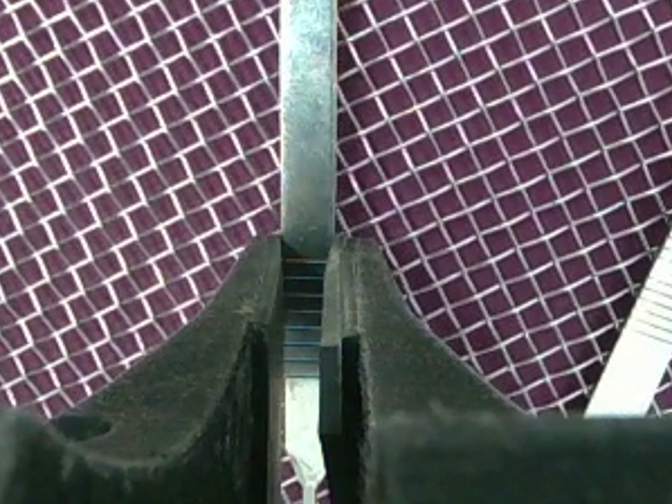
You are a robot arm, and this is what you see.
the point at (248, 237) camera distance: 162 millimetres
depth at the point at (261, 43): 151 millimetres
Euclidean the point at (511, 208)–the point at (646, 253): 25 millimetres
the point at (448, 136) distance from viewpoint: 152 millimetres
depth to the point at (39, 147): 160 millimetres
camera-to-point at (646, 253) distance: 156 millimetres
